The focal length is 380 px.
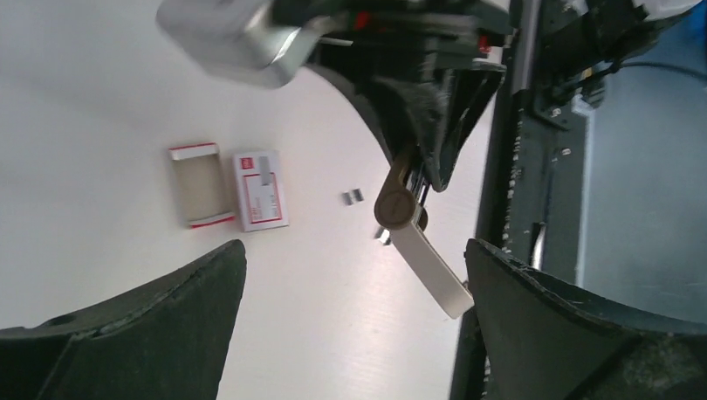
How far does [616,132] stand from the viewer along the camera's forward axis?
539 millimetres

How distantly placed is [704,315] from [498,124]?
43.6 cm

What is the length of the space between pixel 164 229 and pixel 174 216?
13 millimetres

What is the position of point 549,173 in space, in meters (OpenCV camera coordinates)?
(0.249, -0.034, 0.472)

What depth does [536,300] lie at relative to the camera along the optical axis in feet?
0.29

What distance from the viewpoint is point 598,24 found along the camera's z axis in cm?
41.1

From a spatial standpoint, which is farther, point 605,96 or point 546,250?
point 605,96

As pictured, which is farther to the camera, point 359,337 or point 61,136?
point 359,337

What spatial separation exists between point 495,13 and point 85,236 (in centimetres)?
31.0

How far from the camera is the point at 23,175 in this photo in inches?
10.93

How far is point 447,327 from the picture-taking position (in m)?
0.39

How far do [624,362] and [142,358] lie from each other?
3.56 inches

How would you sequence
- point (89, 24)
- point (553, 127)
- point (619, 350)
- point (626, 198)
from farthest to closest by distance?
1. point (626, 198)
2. point (553, 127)
3. point (89, 24)
4. point (619, 350)

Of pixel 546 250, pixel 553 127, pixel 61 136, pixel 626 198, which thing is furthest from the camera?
pixel 626 198

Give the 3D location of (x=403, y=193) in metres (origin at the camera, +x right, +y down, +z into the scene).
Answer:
(0.029, -0.004, 0.219)

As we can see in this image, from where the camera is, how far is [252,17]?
0.310 ft

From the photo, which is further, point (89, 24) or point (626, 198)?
point (626, 198)

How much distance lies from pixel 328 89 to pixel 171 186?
17.4 cm

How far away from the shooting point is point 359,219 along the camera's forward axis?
1.214ft

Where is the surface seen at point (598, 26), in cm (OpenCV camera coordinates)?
(27.2, -19.3, 41.2)

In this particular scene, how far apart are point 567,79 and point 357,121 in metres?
0.31

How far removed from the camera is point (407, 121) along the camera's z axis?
0.22m

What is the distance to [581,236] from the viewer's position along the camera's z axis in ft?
1.55
